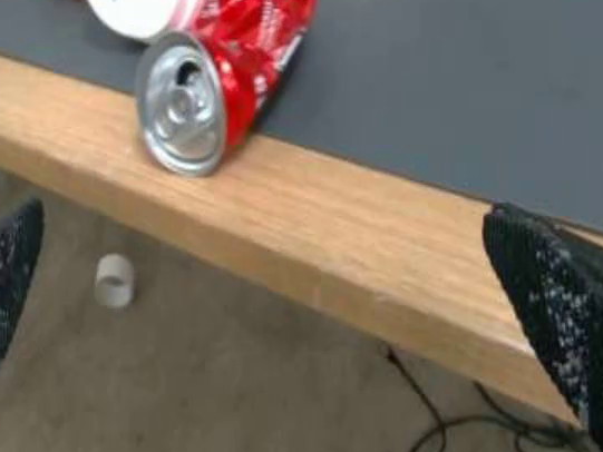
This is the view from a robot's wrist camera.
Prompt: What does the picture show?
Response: A crushed red drink can lies at the wooden edge of a grey-topped table, with dark gripper fingers at the sides and a white cylindrical object and black cable on the floor below.

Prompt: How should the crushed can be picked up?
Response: Grip it gently around its sides, since the thin metal is already crumpled and could bend further.

Prompt: Depth estimate for the table at (371, 234), please. [centimetres] Just the number.
Response: 22.5

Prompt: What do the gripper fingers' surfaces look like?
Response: They are black with a rough, textured surface, and the right one has whitish speckles.

Prompt: So is the spot at pixel (463, 220) further from the camera than 10 cm, would you say?
Response: yes

